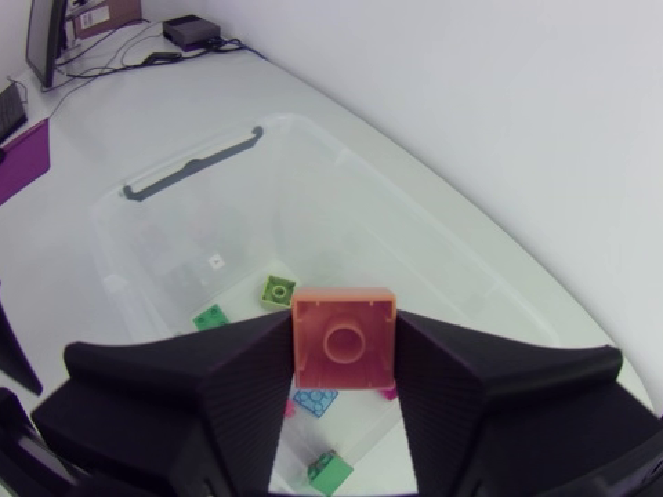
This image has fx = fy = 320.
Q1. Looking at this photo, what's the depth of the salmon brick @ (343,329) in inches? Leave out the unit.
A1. 3.8

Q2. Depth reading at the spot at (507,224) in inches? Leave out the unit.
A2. 18.2

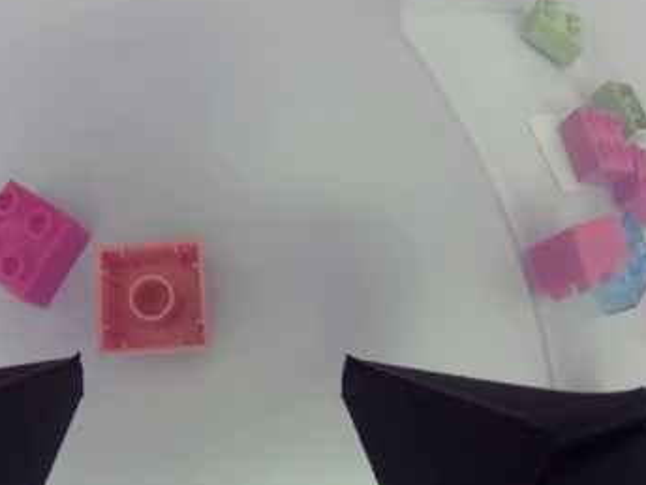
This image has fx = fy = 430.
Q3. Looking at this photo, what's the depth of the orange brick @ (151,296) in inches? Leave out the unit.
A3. 4.6

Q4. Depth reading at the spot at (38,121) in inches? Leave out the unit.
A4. 5.6

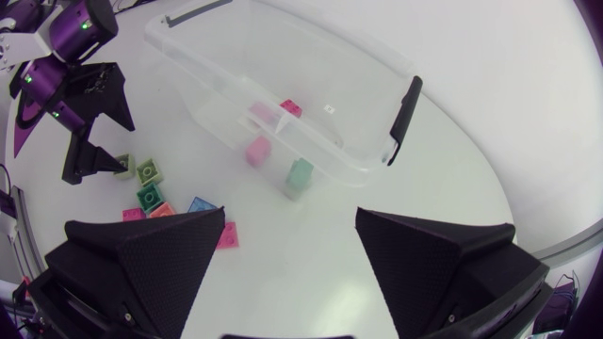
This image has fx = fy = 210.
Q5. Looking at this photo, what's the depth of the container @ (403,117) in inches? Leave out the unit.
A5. 5.8

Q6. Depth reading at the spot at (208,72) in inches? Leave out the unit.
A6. 5.6

